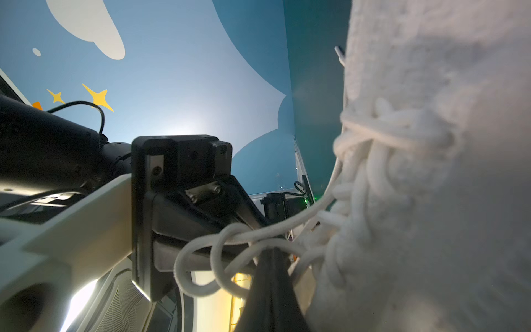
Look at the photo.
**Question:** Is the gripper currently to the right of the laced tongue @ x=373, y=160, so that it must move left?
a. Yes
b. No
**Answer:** b. No

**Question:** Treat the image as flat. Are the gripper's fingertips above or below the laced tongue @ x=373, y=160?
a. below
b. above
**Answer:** a. below

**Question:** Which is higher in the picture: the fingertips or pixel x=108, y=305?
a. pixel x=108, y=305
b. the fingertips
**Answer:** b. the fingertips

